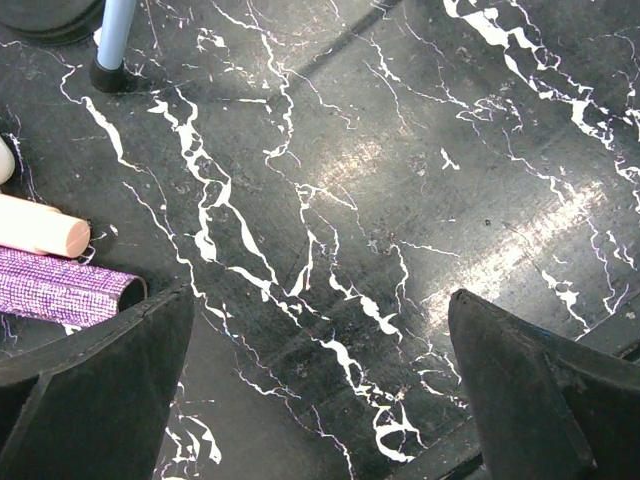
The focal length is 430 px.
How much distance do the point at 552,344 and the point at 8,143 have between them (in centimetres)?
34.3

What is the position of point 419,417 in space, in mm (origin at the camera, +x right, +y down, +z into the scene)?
(61, 109, 264)

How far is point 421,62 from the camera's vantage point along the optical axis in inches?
10.38

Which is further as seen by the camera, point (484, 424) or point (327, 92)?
point (327, 92)

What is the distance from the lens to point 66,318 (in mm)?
253

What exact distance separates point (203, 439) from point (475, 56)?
0.969 feet

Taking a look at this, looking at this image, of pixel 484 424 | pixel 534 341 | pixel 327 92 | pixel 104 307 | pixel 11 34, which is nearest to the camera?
pixel 534 341

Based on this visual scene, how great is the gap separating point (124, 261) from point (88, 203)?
4.6cm

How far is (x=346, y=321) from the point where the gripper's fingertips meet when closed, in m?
0.125

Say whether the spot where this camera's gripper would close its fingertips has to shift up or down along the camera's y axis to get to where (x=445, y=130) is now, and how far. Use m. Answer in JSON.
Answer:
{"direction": "up", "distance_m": 0.086}

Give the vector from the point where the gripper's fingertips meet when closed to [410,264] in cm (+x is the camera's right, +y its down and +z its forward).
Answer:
(5.6, -0.4, 11.5)

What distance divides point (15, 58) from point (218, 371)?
9.91 inches

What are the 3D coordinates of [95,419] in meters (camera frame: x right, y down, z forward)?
(-0.046, 0.036, 0.087)

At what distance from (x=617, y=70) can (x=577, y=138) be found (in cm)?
4.6

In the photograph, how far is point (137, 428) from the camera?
0.352 feet

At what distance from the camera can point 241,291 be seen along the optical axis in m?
0.276

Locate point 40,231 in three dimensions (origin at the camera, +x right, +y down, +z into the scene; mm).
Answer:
(-171, -5, 264)

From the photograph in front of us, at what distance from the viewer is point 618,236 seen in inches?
9.86

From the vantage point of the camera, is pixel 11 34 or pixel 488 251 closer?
pixel 488 251

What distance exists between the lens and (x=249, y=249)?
0.276 m

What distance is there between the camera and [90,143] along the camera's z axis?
288mm

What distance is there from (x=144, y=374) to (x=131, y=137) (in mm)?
216

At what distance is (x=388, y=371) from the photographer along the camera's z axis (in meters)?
0.266

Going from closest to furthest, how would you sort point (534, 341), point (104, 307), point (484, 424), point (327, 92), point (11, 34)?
point (534, 341) → point (484, 424) → point (104, 307) → point (327, 92) → point (11, 34)

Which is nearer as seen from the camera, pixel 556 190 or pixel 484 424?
pixel 484 424

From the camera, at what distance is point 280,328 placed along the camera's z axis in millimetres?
273

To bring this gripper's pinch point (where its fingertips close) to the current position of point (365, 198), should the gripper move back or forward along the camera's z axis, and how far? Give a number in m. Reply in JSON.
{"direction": "forward", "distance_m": 0.118}
